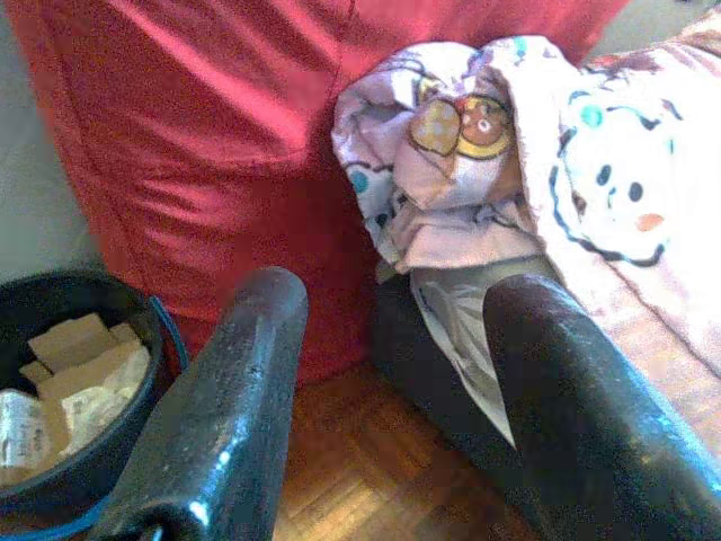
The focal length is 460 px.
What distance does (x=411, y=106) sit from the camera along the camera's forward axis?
21.28 inches

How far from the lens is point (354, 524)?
669 mm

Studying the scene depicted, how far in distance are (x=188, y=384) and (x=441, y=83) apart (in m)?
0.555

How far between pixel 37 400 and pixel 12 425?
52mm

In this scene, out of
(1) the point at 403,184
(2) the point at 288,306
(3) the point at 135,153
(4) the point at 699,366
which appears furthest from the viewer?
(1) the point at 403,184

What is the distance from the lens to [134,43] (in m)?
0.366

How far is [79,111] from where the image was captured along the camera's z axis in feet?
1.329

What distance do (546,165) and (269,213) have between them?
33.4cm

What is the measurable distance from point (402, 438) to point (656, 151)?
558mm

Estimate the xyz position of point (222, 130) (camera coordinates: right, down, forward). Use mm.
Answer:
(-143, -145, 467)

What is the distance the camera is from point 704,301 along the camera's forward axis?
402 mm

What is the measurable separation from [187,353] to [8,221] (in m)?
0.275

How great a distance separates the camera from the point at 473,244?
490 mm

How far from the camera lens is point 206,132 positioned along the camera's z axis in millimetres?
459

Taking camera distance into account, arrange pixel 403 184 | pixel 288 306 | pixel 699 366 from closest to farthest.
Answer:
pixel 288 306, pixel 699 366, pixel 403 184

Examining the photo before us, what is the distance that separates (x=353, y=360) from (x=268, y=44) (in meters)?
0.560

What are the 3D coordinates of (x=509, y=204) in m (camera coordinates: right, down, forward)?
(0.157, -0.069, 0.472)

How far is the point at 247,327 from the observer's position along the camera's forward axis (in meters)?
0.073

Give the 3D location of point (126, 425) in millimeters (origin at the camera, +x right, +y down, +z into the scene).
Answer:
(-250, 167, 482)

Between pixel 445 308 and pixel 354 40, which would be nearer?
pixel 354 40

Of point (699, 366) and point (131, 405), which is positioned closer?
point (699, 366)

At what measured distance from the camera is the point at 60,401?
0.652 m

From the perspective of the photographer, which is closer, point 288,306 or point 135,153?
point 288,306
